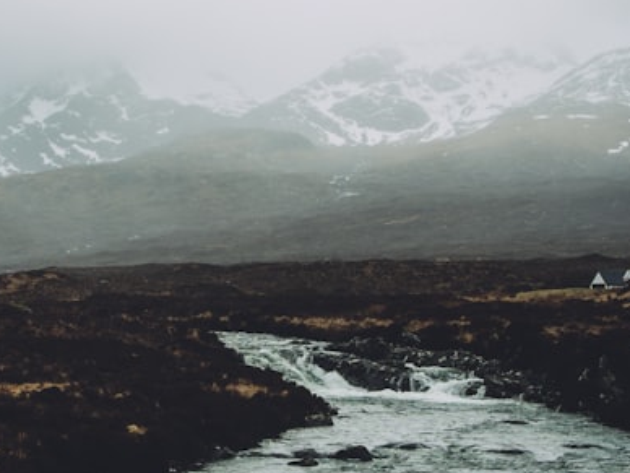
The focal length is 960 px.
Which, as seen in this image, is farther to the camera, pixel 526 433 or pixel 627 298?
pixel 627 298

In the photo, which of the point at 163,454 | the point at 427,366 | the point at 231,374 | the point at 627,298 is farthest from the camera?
the point at 627,298

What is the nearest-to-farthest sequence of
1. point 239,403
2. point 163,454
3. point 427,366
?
point 163,454 < point 239,403 < point 427,366

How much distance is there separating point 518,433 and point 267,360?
20.6 metres

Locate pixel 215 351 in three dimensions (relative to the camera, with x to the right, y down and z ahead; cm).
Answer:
(-572, 650, 5413)

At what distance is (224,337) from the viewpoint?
67.6 m

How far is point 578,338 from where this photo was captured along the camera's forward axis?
5412 cm

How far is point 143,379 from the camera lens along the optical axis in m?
41.3

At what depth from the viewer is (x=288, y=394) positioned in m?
44.2

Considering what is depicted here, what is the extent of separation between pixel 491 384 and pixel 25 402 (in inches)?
1068

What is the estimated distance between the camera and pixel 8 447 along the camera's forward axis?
86.8 feet

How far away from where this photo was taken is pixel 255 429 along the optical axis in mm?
37269

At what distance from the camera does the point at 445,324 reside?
66.8 meters

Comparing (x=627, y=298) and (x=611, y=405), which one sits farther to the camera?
(x=627, y=298)

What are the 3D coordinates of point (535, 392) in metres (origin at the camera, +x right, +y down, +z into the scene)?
(10.62, 7.68, 49.97)

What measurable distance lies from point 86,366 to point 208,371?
20.1 feet

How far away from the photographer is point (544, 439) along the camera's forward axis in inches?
1502

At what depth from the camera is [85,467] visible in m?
27.8

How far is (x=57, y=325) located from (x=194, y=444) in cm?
2875

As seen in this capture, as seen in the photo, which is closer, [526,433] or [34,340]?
[526,433]

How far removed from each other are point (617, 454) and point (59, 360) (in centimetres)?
2433

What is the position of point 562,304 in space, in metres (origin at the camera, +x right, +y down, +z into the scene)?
(17.47, 4.87, 72.85)

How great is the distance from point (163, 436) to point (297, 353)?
92.9ft
